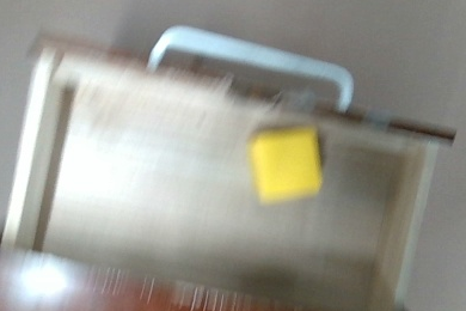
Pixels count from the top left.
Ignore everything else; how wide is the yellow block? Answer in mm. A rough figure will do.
57
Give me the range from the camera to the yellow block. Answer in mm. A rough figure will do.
390
